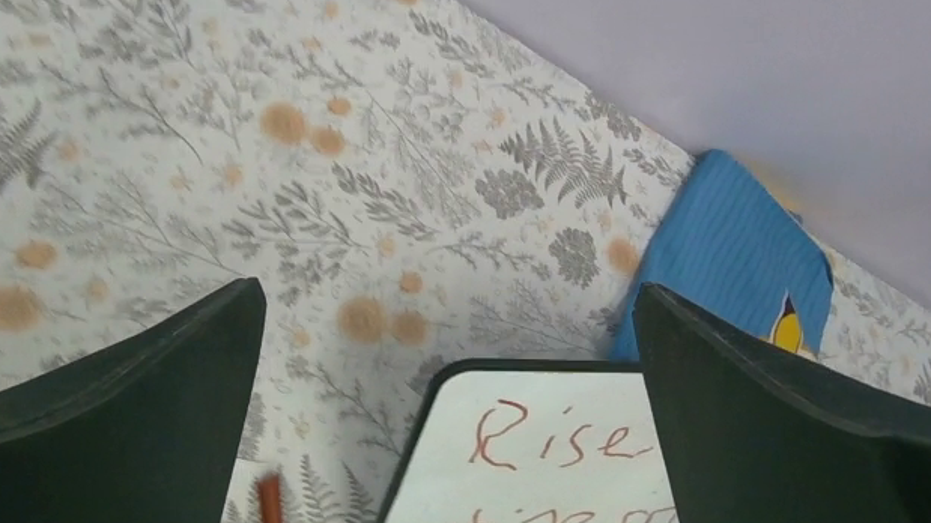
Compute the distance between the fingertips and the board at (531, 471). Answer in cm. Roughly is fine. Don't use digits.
thirty centimetres
